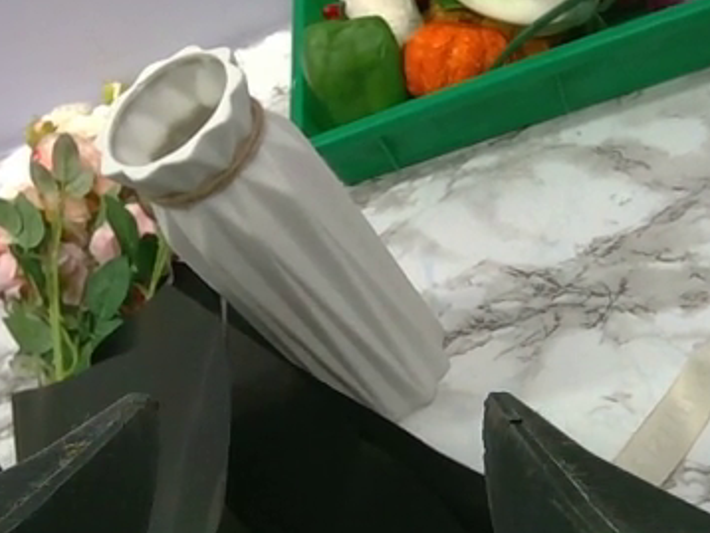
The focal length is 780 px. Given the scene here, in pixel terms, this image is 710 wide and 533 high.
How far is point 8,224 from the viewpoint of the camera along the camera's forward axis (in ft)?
2.02

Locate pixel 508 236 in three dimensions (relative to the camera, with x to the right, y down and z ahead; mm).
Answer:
(100, -19, 511)

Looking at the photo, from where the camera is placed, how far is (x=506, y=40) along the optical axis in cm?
53.8

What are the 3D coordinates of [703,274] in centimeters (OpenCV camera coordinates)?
(19.7, 0.5, 44.1)

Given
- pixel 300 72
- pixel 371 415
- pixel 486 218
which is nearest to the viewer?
pixel 371 415

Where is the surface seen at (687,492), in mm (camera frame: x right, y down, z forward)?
(166, 113, 383)

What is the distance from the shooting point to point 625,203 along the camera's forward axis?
48.8cm

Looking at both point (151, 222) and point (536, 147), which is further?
point (151, 222)

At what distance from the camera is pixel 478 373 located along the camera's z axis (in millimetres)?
465

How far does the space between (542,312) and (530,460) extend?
0.37 metres

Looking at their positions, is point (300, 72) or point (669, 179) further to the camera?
point (300, 72)

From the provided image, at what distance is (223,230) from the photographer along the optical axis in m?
0.33

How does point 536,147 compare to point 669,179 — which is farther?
point 536,147

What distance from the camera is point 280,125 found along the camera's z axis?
0.34 m

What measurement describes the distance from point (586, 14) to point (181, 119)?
0.31m

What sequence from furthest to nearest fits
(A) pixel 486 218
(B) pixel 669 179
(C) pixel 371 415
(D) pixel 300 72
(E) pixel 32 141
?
1. (E) pixel 32 141
2. (D) pixel 300 72
3. (A) pixel 486 218
4. (B) pixel 669 179
5. (C) pixel 371 415

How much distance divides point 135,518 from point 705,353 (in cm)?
35.9

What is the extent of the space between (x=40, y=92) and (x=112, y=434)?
0.77m

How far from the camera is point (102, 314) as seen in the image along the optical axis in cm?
57.8

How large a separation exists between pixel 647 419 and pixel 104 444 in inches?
13.88

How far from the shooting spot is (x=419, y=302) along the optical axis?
44.1 centimetres

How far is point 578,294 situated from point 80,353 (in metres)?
0.36

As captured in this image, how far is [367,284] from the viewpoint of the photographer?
1.271ft
